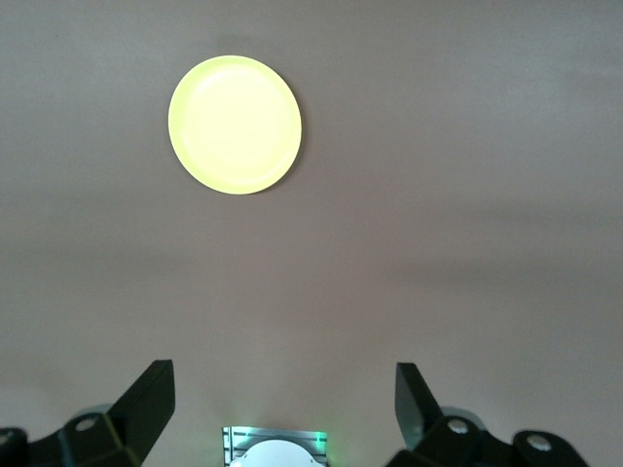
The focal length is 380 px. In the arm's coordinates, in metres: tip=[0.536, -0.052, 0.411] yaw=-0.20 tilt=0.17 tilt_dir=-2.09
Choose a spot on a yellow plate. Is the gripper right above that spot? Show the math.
Yellow plate: pixel (235, 116)
Spot straight below the gripper: (318, 198)
Gap right in the image ~ -0.116 m
Gap up in the image ~ 0.118 m
Image right, in the arm's axes = (cos(yaw), sin(yaw)) = (cos(-0.20), sin(-0.20)) = (0.980, -0.199)
Image up, in the arm's axes = (-sin(yaw), cos(yaw)) = (0.199, 0.980)
Move = gap right * image right + gap up * image up = -0.116 * (0.980, -0.199) + 0.118 * (0.199, 0.980) = (-0.090, 0.139) m
Goal = tip + move = (0.536, -0.052) + (-0.090, 0.139) = (0.446, 0.087) m
Distance to move = sqrt((-0.090)**2 + 0.139**2) = 0.166 m
Lined up (within 0.02 m)? 0.166 >= 0.02, so no
